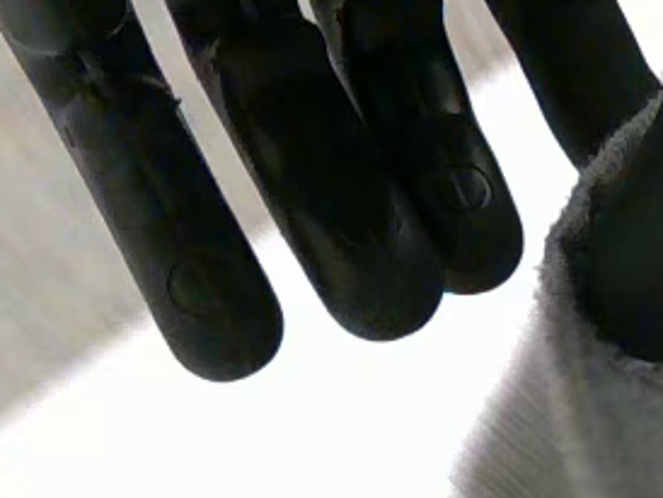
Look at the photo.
Pixel <95, 332> further away than pixel <83, 494>?
yes
Pixel <388, 412> further away than pixel <506, 66>?
no
Pixel <3, 189> further away than pixel <71, 429>?
yes
Estimate the true distance between pixel <388, 412> and pixel <3, 189>. In inches, please. Leave out the unit.
14.1
How far off is pixel <124, 436> from whoever took this picture in inches? Leave out the unit.
20.8
Distance from pixel <83, 494> to pixel <124, 436> in inches? Leave out the unit.
1.6
Pixel <506, 66> to pixel <71, 429>, how far in inches? Leave out the unit.
15.7
